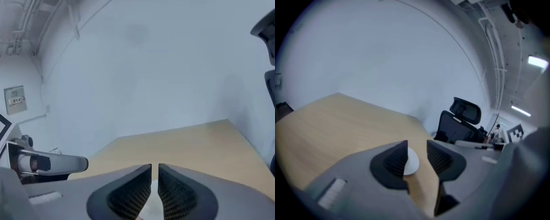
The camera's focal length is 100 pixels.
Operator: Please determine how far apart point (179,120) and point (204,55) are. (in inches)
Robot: 17.9 inches
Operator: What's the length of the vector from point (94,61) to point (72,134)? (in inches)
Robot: 44.8 inches
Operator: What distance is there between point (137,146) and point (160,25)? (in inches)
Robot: 33.2 inches
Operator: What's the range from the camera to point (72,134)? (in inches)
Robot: 58.1 inches
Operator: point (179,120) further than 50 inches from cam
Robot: No
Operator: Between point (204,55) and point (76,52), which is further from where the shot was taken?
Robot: Point (76,52)
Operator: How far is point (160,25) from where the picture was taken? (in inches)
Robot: 23.6 inches
